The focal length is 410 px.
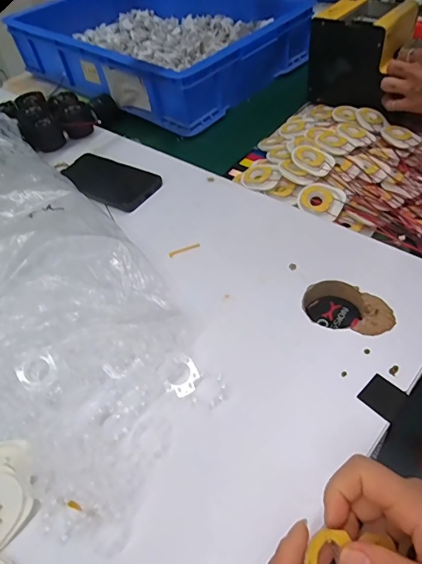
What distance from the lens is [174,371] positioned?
0.386 metres

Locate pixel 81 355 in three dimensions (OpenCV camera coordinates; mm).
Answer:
(-123, 70, 400)

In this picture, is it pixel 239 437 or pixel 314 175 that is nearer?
pixel 239 437

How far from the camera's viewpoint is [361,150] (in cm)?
59.3

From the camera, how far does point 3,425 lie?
0.363 m

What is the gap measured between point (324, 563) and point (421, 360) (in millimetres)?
199

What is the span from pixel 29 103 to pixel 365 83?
59.8 cm

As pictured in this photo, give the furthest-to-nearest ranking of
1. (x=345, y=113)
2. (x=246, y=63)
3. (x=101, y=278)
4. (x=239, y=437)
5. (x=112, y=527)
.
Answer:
(x=246, y=63) > (x=345, y=113) > (x=101, y=278) > (x=239, y=437) > (x=112, y=527)

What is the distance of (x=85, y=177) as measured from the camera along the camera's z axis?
624mm

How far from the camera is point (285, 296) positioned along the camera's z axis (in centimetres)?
43.6

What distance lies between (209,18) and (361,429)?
1.024 m

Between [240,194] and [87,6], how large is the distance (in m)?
0.845

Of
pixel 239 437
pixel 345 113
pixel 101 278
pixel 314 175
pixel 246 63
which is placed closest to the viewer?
pixel 239 437

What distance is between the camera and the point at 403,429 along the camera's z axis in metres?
0.972

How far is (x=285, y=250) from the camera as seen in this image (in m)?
0.481

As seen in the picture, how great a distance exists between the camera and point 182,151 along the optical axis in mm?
770

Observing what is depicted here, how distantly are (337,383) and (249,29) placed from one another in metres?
0.838

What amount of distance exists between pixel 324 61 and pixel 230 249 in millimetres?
425

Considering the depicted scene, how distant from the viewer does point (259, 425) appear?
0.353m

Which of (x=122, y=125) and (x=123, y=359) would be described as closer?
(x=123, y=359)

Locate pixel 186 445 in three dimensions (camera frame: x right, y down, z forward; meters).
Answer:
(-0.020, 0.134, 0.347)

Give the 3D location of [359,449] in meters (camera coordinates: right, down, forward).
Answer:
(0.117, 0.131, 0.329)

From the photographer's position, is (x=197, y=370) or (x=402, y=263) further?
(x=402, y=263)
